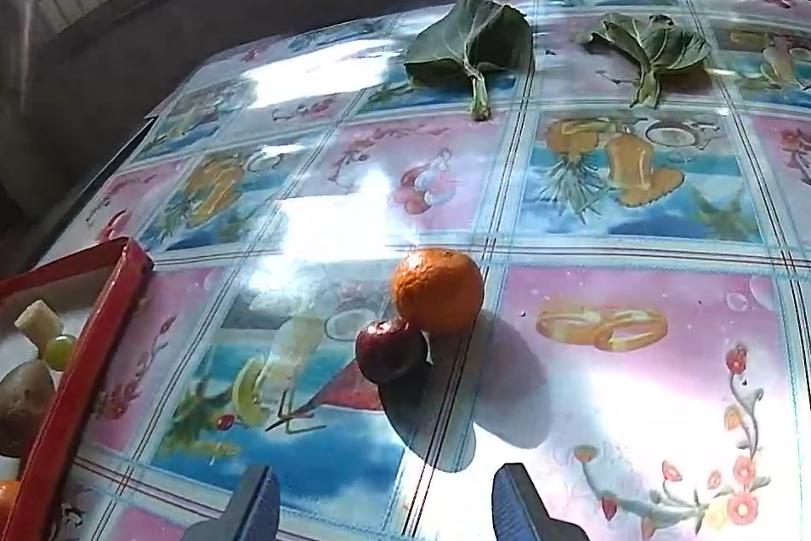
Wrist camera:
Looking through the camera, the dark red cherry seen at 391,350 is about 19.8 centimeters away.
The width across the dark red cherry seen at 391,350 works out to 2.8 centimeters.
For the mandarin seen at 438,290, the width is 3.7 centimeters.
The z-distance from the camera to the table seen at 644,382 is 17.6 centimeters.
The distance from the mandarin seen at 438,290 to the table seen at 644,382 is 8.6 centimeters.
